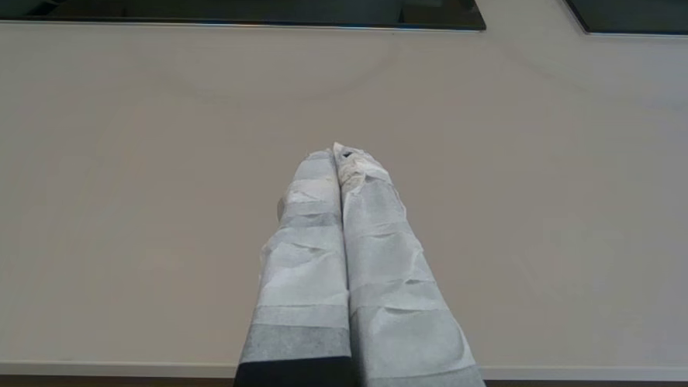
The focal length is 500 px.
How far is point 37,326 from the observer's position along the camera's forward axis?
0.222 m

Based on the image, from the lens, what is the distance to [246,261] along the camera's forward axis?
25.5 centimetres

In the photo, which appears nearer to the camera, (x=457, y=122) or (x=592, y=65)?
(x=457, y=122)

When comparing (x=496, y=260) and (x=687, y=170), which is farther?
(x=687, y=170)

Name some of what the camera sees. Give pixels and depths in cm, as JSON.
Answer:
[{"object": "beige counter", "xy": [32, 202], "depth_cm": 26.2}]

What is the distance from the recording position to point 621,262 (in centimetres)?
28.0

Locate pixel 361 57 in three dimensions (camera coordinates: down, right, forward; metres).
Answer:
(-0.100, 0.012, 0.367)

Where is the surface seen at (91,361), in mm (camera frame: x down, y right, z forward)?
(76, -114, 215)

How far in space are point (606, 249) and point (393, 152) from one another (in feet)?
0.420

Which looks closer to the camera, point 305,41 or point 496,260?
point 496,260

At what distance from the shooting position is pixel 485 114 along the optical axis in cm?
34.2

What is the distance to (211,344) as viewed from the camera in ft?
0.743

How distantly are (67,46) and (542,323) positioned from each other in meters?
0.357

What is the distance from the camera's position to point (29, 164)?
0.911 ft

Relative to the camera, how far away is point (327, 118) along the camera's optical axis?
1.066ft

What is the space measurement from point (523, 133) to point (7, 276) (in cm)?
31.2

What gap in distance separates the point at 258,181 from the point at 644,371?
214mm

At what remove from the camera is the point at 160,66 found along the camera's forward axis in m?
0.341
